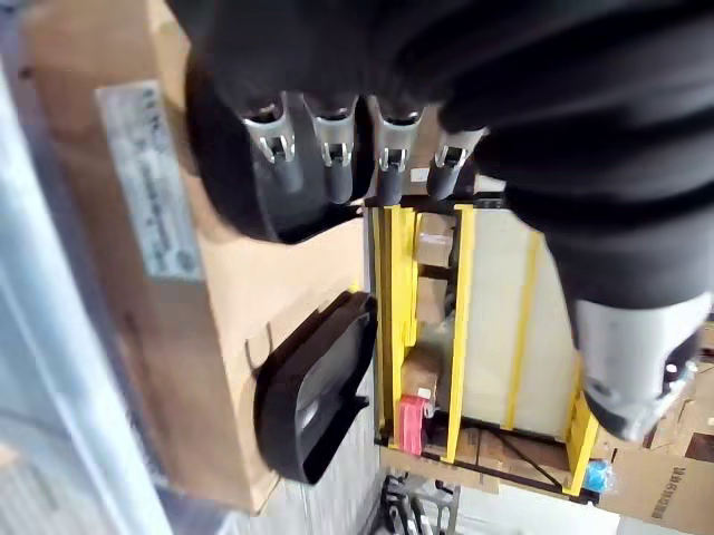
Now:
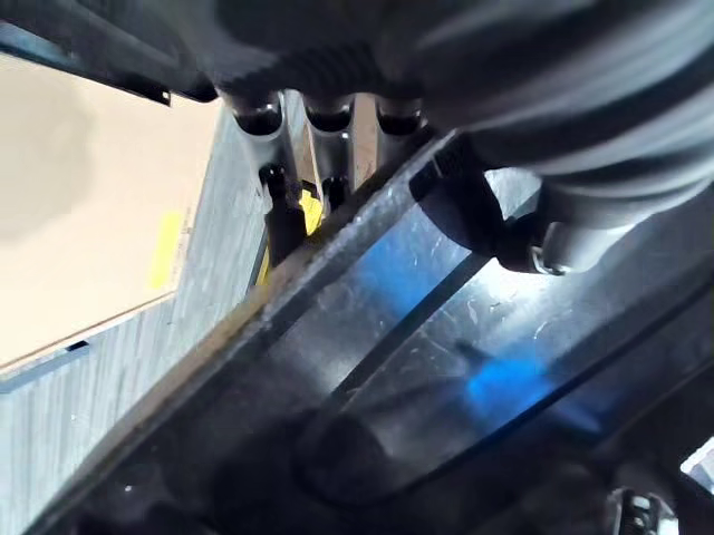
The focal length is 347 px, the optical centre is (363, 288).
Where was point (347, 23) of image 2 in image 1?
on the gripper
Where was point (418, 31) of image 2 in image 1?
on the gripper
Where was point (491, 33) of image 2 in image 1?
on the gripper
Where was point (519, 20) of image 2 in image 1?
on the gripper
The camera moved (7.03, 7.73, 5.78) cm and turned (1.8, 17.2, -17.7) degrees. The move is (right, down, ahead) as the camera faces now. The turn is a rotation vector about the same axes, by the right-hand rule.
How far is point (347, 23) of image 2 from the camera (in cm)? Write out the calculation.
Match in image 1: it moves with the camera, so can't triangulate
Depth ≈ 7.0 cm
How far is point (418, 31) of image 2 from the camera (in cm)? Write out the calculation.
Match in image 1: it moves with the camera, so can't triangulate
Depth ≈ 6.6 cm
